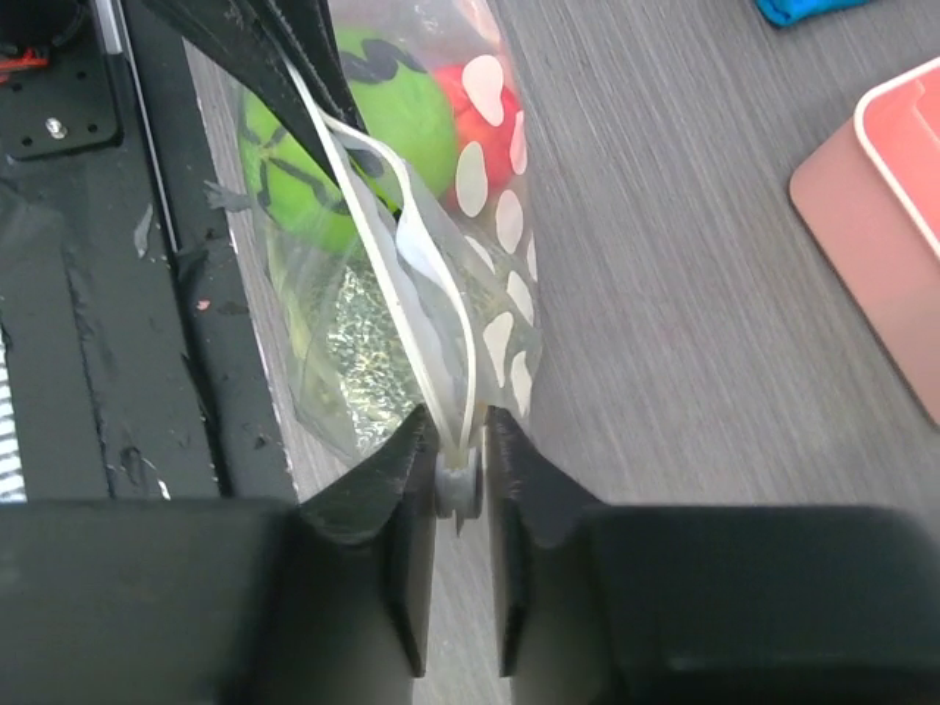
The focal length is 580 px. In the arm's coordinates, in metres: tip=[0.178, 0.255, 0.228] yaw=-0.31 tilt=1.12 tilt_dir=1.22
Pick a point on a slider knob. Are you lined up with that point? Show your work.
Slider knob: at (460, 492)
Going straight down, the gripper lands at: (461, 421)
Gap right in the image ≈ -0.001 m
Gap up in the image ≈ -0.018 m
Image right, in the arm's axes = (cos(yaw), sin(yaw)) = (cos(-0.31), sin(-0.31)) = (0.952, -0.305)
Image up, in the arm's axes = (-sin(yaw), cos(yaw)) = (0.305, 0.952)
Move = gap right × image right + gap up × image up = -0.001 × (0.952, -0.305) + (-0.018) × (0.305, 0.952) = (-0.006, -0.017) m
Target = tip + move = (0.178, 0.255) + (-0.006, -0.017) = (0.172, 0.238) m
Length of the move = √((-0.006)² + (-0.017)²) = 0.018 m
Lined up (within 0.02 m)? 0.018 < 0.02, so yes
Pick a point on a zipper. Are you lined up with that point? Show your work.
Zipper: at (360, 221)
Going straight down, the gripper lands at: (461, 421)
Gap right in the image ≈ -0.025 m
Gap up in the image ≈ 0.041 m
Image right, in the arm's axes = (cos(yaw), sin(yaw)) = (cos(-0.31), sin(-0.31)) = (0.952, -0.305)
Image up, in the arm's axes = (-sin(yaw), cos(yaw)) = (0.305, 0.952)
Move = gap right × image right + gap up × image up = -0.025 × (0.952, -0.305) + 0.041 × (0.305, 0.952) = (-0.011, 0.047) m
Target = tip + move = (0.178, 0.255) + (-0.011, 0.047) = (0.167, 0.302) m
Length of the move = √((-0.011)² + 0.047²) = 0.048 m
Lined up (within 0.02 m)? 0.048 ≥ 0.02, so no
